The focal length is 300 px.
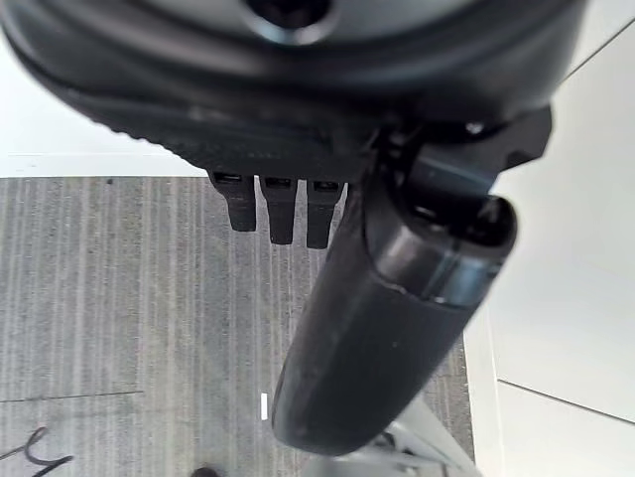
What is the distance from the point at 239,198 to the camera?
0.402ft

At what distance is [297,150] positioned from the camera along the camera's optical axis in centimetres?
6.3

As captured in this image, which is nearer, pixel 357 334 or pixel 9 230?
pixel 357 334

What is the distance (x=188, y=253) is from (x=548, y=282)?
610 millimetres

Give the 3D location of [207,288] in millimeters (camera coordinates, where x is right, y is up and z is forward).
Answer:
(-243, -76, 590)

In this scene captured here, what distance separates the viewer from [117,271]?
576 millimetres

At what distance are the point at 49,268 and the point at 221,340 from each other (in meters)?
0.347

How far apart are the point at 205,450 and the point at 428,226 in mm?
676

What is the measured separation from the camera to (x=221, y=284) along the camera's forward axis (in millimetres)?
594

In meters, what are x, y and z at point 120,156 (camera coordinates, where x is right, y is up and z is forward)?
(-0.388, 0.171, 0.552)

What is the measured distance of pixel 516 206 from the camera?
46.4cm

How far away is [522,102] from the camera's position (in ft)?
0.160

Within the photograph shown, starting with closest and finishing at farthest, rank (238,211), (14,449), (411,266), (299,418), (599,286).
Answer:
(411,266) < (299,418) < (238,211) < (599,286) < (14,449)

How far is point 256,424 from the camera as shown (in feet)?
1.875

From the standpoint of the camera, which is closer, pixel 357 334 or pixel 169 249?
pixel 357 334

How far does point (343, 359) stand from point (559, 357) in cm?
46.8

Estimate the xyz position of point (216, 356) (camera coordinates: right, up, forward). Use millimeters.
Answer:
(-221, -204, 578)

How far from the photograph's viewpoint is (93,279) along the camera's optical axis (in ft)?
1.866

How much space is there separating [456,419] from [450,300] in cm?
68.5

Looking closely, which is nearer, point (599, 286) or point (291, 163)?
point (291, 163)

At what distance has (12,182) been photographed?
0.572 meters

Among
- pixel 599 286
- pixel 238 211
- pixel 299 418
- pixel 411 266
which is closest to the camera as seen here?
pixel 411 266
